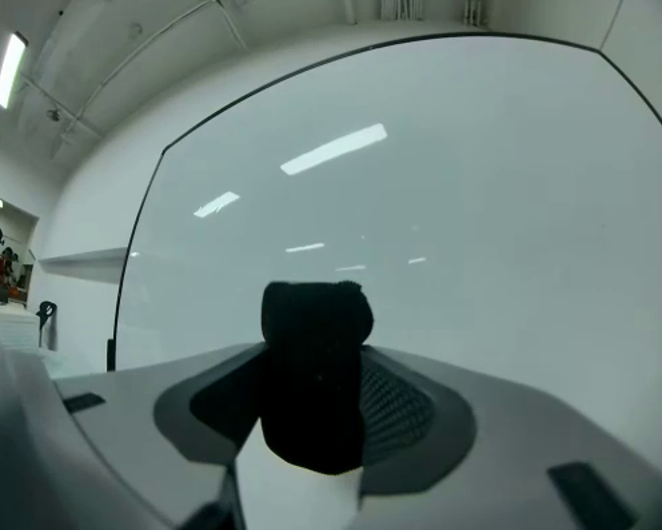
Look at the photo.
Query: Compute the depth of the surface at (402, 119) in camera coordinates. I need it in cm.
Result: 19.5
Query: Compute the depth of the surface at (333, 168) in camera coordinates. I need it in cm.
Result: 21.0
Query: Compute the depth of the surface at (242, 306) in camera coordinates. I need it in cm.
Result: 20.9
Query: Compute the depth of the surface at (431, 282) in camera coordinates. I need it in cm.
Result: 15.6
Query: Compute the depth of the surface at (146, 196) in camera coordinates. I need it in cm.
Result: 39.5
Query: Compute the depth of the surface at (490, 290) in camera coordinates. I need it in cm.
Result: 13.9
